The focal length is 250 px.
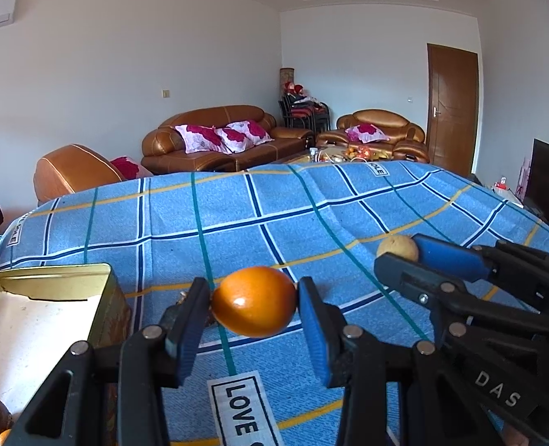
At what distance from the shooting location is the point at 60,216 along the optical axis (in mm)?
270

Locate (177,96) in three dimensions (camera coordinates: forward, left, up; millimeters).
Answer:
(2499, 1096, 1475)

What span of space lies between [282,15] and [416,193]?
15.871 feet

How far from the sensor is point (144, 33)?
1.867m

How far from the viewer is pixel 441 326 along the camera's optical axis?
7.4cm

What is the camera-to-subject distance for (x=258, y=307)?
0.103 meters

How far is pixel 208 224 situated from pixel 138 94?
2598 mm

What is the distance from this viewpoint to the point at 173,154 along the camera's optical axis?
216.4 cm

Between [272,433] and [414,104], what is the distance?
4.301 meters

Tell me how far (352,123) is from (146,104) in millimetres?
2805

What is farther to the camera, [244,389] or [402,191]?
[402,191]

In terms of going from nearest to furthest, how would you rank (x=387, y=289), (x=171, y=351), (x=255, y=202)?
(x=171, y=351) → (x=387, y=289) → (x=255, y=202)

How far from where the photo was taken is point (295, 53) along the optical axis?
3733mm

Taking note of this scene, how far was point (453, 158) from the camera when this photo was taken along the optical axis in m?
3.261

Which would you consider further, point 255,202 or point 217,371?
point 255,202

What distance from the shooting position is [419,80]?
301.2cm

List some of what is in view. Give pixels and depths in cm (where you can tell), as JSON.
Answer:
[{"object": "orange", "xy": [253, 301], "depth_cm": 10.4}, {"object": "gold tin", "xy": [32, 308]}]

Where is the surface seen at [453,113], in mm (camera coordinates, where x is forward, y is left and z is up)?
(2972, -2875, 1701)
